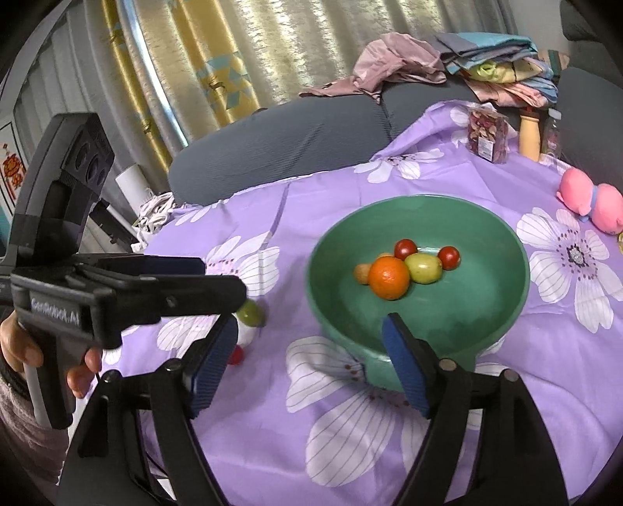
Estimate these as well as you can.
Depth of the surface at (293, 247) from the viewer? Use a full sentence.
From where the picture was taken, the surface at (293, 247) is about 33.4 centimeters away.
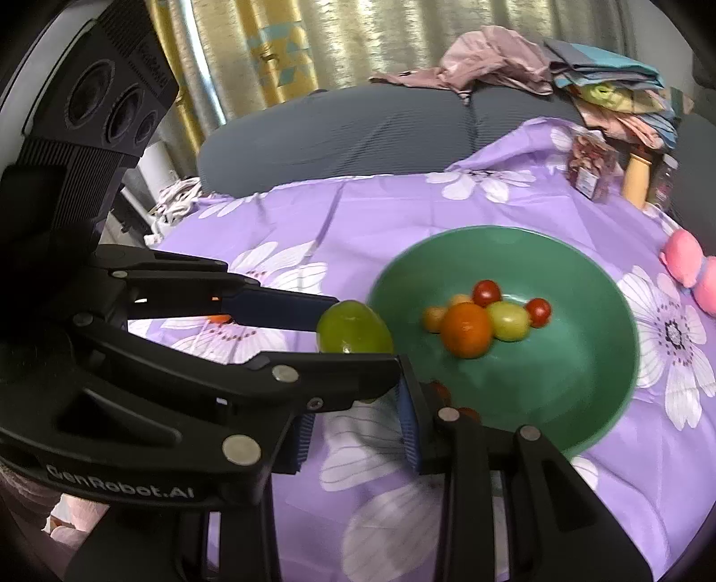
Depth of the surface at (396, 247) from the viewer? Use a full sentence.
From where the picture was taken, the surface at (396, 247) is about 33.7 centimeters away.
